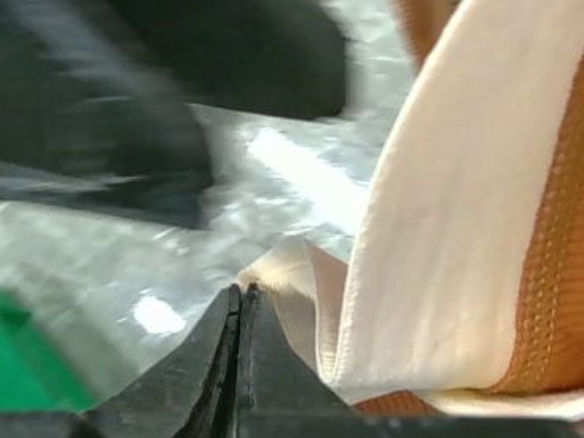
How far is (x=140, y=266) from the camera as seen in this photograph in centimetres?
38.2

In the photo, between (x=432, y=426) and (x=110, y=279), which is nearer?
(x=432, y=426)

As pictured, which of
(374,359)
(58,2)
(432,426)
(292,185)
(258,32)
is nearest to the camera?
(432,426)

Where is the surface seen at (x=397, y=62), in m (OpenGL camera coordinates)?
(0.058, 0.087, -0.353)

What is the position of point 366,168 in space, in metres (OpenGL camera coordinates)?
(0.040, 0.028, -0.343)

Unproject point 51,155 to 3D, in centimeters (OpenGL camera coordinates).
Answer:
(-3.0, 0.8, -7.7)

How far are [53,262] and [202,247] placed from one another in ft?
0.374

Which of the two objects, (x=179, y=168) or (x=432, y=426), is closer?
(x=432, y=426)

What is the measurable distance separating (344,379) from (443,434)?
88 millimetres

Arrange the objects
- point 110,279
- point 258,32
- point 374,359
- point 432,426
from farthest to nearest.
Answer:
point 110,279 > point 374,359 > point 258,32 > point 432,426

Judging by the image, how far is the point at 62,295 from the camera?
399mm

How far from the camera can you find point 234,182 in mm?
372

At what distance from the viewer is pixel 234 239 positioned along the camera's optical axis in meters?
0.362

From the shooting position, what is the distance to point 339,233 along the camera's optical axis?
1.112ft

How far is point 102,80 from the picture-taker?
2.67 inches

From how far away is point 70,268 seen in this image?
402mm

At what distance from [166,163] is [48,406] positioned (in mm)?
278

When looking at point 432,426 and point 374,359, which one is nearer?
point 432,426

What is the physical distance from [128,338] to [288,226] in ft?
0.392

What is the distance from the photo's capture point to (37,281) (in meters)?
0.410

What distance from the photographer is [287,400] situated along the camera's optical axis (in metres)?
0.083

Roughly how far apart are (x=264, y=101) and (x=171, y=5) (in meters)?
0.020
